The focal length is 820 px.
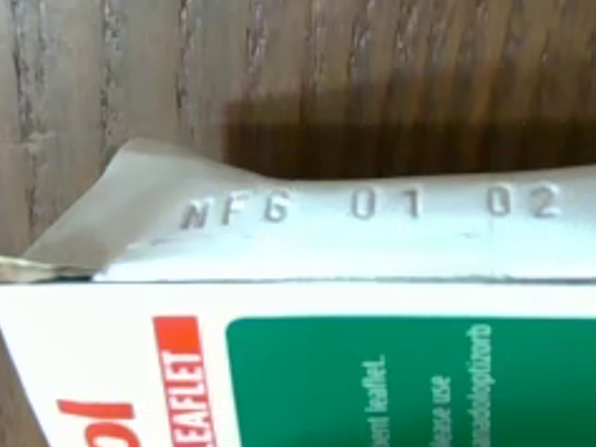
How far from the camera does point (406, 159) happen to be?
0.241ft

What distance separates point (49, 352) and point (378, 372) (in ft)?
0.067

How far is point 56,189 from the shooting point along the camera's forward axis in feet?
0.271

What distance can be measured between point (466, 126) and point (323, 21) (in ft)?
0.049

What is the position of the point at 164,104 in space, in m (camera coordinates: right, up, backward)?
(-0.011, 0.010, -0.076)

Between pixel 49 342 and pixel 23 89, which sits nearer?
pixel 49 342

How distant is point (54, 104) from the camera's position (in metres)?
0.078

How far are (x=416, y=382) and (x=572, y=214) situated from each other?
1.4 cm

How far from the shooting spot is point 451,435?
1.95 inches

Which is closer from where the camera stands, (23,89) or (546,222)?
(546,222)

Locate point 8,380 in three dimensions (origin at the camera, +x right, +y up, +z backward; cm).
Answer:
(-3.2, -1.8, -9.6)

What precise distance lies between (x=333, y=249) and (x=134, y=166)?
0.024m

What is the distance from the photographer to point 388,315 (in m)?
0.047

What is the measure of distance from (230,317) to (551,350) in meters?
0.019

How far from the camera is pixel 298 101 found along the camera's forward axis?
7.3cm

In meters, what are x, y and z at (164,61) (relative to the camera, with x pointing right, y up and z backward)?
(-0.011, 0.014, -0.074)

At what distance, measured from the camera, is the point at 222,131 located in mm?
76

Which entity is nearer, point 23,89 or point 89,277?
point 89,277

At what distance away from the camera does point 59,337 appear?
52 millimetres

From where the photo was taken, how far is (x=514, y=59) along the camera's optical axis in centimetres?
6.7
